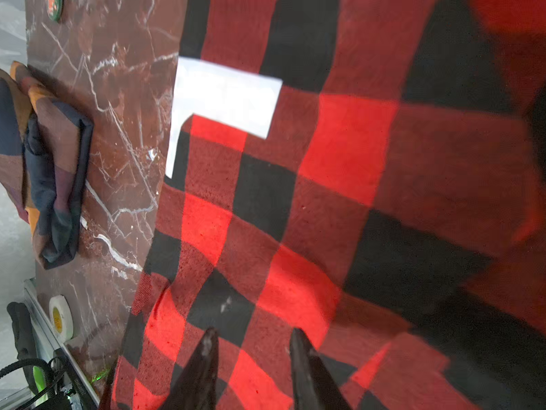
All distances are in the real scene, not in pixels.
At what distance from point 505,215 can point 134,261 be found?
10.66 inches

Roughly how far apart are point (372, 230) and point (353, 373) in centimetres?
7.0

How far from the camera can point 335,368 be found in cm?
11.8

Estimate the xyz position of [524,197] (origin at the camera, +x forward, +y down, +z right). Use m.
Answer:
(0.077, -0.002, 0.075)

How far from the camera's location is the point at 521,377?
9.2cm

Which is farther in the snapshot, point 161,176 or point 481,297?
point 161,176

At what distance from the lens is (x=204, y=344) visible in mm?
79

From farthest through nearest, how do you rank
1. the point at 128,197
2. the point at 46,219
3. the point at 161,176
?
the point at 46,219 > the point at 128,197 > the point at 161,176

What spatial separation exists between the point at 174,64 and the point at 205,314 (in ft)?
0.579

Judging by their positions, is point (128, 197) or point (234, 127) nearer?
point (234, 127)

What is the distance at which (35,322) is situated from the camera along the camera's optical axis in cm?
44.6

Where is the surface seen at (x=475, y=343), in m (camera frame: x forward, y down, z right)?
(0.097, 0.050, 0.078)

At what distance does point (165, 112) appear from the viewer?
0.186 m

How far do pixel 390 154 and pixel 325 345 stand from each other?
3.46 inches

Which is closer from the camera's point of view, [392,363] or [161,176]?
[392,363]

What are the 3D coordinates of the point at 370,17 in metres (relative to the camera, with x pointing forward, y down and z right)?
(0.093, -0.067, 0.037)

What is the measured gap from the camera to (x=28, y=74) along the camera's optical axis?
0.978ft

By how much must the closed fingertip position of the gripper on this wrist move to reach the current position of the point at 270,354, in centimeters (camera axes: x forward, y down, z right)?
(3.8, 2.9, 0.8)

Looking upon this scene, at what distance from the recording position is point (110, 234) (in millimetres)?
251

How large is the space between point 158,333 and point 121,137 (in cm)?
17.9

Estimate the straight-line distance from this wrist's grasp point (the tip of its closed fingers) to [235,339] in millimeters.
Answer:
56

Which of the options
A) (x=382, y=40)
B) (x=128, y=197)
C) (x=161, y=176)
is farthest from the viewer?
(x=128, y=197)

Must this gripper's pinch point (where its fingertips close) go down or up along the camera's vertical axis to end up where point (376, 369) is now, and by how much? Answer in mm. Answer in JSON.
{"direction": "down", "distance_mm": 22}

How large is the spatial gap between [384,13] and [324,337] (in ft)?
0.428

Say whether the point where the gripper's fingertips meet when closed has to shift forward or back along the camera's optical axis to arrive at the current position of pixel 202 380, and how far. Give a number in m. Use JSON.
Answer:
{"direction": "back", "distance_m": 0.028}

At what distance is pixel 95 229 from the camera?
0.882 feet

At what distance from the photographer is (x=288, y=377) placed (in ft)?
0.418
